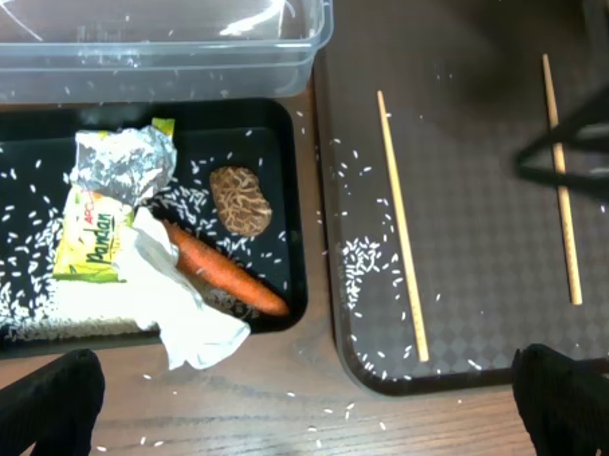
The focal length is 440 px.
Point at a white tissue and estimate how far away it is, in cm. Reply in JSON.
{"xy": [203, 334], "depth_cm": 29.2}
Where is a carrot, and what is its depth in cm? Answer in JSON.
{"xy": [203, 262], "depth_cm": 33.8}
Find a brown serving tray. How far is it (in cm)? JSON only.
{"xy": [444, 38], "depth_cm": 42.3}
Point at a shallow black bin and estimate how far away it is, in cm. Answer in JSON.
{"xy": [30, 134], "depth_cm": 36.4}
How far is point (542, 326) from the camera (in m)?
0.38
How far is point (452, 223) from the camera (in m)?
0.39
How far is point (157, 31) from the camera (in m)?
0.40
